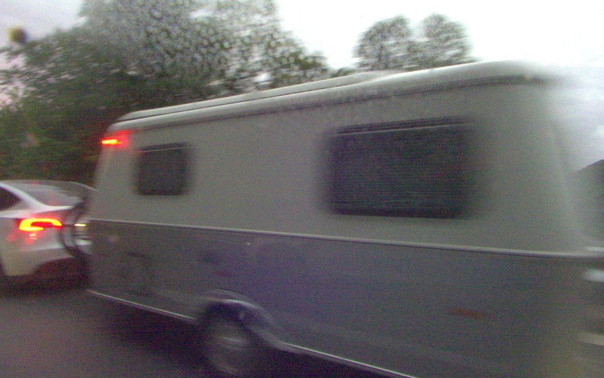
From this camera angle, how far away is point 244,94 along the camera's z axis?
9.68 feet

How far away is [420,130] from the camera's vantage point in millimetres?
2003

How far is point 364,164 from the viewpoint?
2186 millimetres

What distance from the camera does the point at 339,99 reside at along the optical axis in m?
2.26

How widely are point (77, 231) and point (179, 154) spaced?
266 cm

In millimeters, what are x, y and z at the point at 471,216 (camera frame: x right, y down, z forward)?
(848, 130, 1853)

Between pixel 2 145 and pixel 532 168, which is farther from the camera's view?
pixel 2 145

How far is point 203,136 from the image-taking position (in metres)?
2.89

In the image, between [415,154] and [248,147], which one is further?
[248,147]

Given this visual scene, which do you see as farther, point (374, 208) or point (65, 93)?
point (65, 93)

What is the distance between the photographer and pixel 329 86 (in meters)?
2.36

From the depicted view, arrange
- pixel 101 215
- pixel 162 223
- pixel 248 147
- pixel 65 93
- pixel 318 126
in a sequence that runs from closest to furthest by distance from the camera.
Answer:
pixel 318 126
pixel 248 147
pixel 162 223
pixel 101 215
pixel 65 93

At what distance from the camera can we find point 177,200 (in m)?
3.00

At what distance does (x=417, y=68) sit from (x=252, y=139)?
1.18 m

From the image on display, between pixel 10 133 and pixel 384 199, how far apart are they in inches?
2572

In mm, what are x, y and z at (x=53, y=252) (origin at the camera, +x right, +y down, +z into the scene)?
(-3121, 761, 4555)

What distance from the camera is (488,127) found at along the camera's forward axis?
1861 millimetres

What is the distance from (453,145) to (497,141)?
0.20 m

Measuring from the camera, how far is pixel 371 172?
2.16m

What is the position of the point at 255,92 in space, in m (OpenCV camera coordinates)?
(-0.37, -0.73, 2.87)

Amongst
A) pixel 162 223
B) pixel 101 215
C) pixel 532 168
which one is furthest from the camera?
pixel 101 215

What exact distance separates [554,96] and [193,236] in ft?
7.99

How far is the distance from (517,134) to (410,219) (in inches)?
26.2
